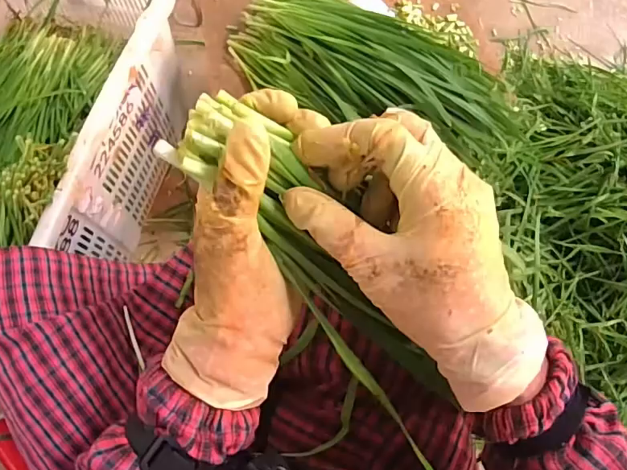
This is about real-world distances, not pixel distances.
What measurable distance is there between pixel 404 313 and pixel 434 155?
7.5cm

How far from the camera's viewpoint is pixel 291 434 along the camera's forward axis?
1.243 ft

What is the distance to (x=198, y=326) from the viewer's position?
25.7 centimetres

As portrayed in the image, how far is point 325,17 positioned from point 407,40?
11.1cm

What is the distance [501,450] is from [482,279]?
12.5 centimetres

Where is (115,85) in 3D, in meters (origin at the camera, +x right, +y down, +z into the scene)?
(-0.243, -0.182, 0.556)

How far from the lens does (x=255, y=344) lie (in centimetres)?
26.3

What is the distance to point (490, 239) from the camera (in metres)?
0.23

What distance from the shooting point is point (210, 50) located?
0.67 m

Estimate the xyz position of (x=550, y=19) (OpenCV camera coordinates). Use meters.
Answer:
(0.582, -0.502, 1.011)

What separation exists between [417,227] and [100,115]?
1.507 ft

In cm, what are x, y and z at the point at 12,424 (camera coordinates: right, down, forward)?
(-26.1, 17.5, 35.7)

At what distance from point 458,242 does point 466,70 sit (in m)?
0.47

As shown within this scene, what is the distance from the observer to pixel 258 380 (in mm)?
276

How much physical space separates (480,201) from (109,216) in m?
0.57

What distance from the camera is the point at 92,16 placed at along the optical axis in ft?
2.32

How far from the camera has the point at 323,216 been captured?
0.23 m

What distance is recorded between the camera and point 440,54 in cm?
60.5
